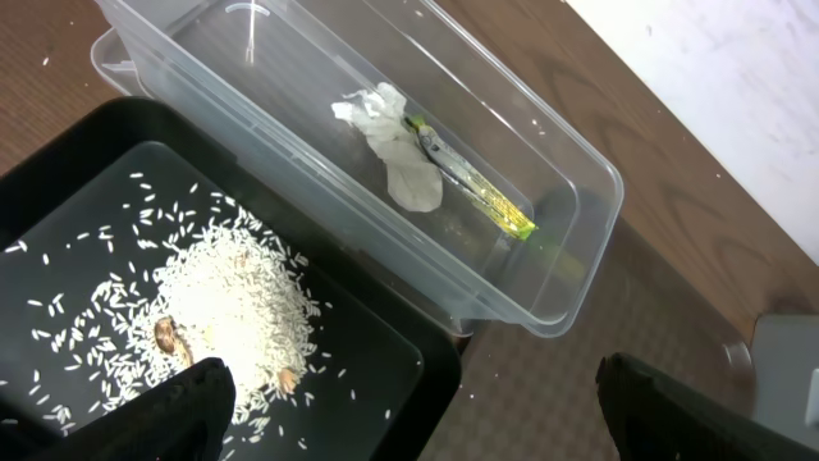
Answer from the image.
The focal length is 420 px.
In gripper coordinates, the offset from the fingertips to the white tissue located at (374, 114) is 1.0 inches left, 0.6 inches up and 9.2 inches forward.
Measured from the fingertips, the black tray located at (67, 191) is 10.2 inches away.
